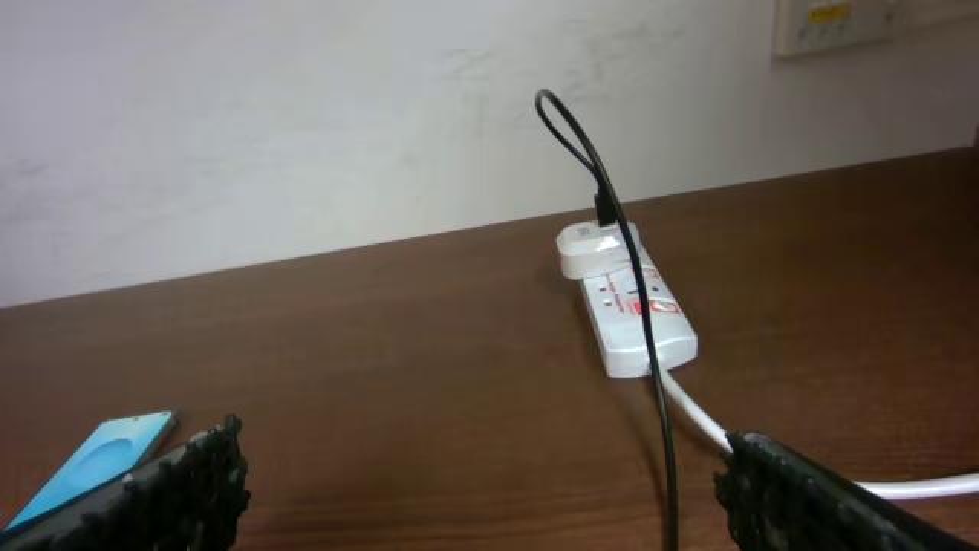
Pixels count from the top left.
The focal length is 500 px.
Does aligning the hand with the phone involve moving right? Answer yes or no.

no

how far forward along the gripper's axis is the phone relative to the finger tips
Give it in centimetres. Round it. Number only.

22

